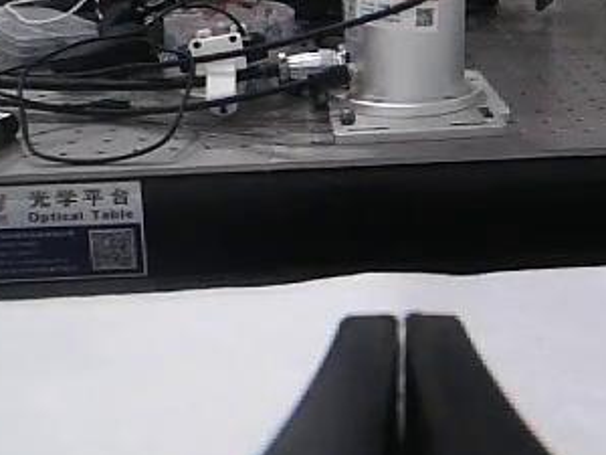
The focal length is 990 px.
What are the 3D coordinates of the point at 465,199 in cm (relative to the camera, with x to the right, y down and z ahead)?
(10.9, -1.8, 66.4)

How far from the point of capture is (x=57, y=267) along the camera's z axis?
69.3 cm

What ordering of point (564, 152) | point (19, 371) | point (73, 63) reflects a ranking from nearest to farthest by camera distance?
point (19, 371) < point (564, 152) < point (73, 63)

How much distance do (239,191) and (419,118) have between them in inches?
5.49

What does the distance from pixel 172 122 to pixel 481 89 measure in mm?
232

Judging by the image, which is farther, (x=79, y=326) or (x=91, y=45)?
(x=91, y=45)

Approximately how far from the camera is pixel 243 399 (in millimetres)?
508

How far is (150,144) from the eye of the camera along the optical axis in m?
0.704

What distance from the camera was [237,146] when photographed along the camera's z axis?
0.689m

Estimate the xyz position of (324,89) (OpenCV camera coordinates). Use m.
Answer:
(0.015, -0.103, 0.744)

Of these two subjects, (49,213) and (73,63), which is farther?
(73,63)

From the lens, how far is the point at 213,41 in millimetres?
741

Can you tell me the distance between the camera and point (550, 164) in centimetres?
65.2

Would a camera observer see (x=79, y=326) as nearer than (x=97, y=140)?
Yes

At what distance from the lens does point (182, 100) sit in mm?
746

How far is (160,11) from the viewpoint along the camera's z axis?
32.33 inches

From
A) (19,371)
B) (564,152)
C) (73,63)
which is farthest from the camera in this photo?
(73,63)

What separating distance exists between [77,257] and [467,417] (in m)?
0.621

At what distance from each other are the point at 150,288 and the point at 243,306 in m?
0.067

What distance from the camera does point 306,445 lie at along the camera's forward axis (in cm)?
8.9

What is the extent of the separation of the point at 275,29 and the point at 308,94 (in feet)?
0.185

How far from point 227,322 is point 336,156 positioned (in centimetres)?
14.3

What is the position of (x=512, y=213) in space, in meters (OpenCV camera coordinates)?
(0.141, -0.009, 0.669)
